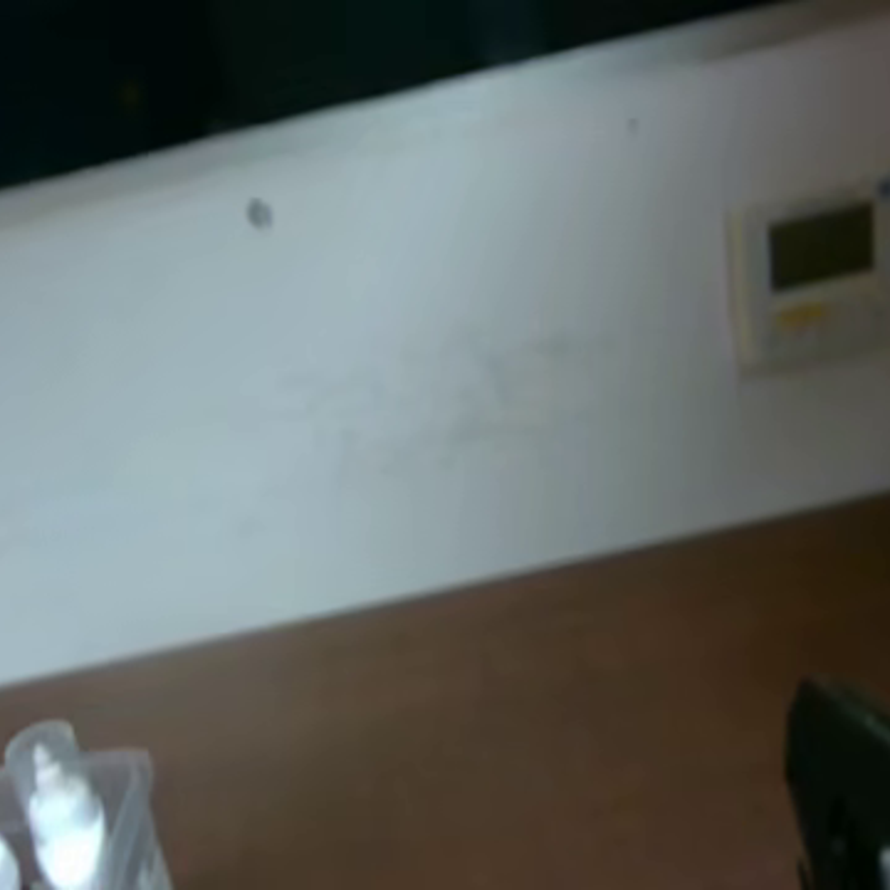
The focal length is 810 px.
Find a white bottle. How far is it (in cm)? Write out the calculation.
Position in the image: (63, 804)
Opposite edges: (28, 817), (102, 817)
Size in pixels = 102 − 28 = 74 px
Actual size ≈ 3.2 cm
Distance = focal length × actual size / size in pixels = 810 × 3.2 / 74 = 35.0 cm
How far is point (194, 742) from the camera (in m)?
0.562
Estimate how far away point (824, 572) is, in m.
0.585
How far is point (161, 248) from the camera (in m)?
0.602
